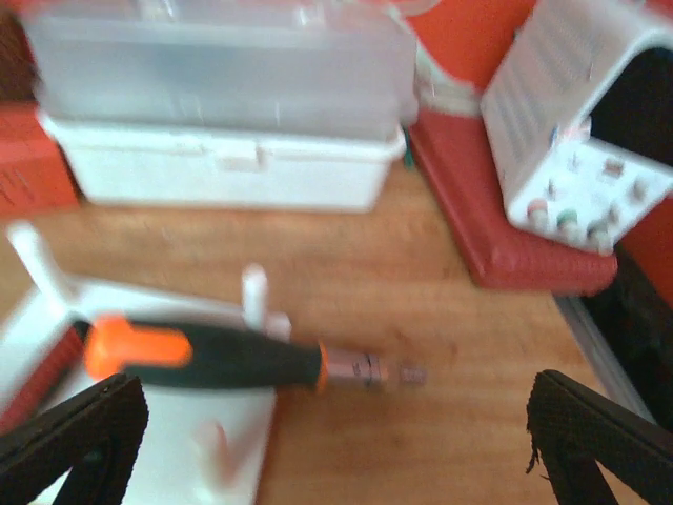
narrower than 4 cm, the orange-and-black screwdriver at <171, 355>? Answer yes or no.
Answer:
yes
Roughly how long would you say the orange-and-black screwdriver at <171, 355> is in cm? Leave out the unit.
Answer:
19.5
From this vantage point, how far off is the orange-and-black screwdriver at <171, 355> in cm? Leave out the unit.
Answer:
19.1
